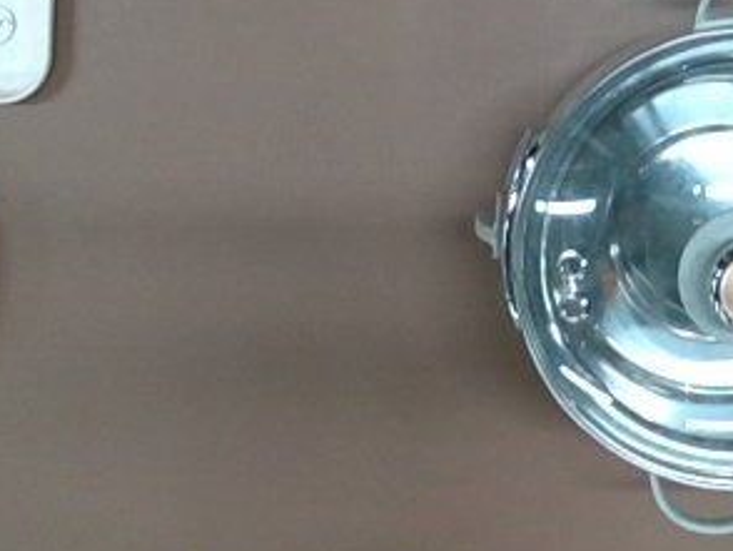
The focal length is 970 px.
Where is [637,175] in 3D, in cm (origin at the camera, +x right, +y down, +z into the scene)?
(15.9, -5.9, 54.9)

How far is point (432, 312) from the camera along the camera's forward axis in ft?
2.128

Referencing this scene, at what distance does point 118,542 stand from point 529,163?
425 mm

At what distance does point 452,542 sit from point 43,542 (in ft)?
0.970

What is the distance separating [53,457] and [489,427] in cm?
31.1

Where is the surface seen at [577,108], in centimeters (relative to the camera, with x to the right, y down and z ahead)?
(11.0, -8.7, 49.1)

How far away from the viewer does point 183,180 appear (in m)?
0.670

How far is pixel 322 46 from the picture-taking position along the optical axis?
0.629 metres

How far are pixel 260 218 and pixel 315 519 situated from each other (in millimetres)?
214

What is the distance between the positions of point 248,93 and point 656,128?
0.879 ft

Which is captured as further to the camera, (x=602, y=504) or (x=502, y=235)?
(x=602, y=504)

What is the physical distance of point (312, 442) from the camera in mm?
687

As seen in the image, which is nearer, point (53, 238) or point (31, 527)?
point (53, 238)

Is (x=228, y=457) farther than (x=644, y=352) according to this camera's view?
Yes

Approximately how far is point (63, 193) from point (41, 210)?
0.81 inches

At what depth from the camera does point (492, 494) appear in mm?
665

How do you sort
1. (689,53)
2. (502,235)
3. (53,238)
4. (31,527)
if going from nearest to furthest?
(689,53), (502,235), (53,238), (31,527)

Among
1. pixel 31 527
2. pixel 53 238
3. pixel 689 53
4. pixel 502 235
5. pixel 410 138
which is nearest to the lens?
pixel 689 53

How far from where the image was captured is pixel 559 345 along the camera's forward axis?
1.690 ft

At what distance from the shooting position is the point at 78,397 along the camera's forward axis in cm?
72.1

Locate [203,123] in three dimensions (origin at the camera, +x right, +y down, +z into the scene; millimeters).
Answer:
(-104, -101, 659)

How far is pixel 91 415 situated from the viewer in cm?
72.1

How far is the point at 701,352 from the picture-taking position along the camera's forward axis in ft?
1.810
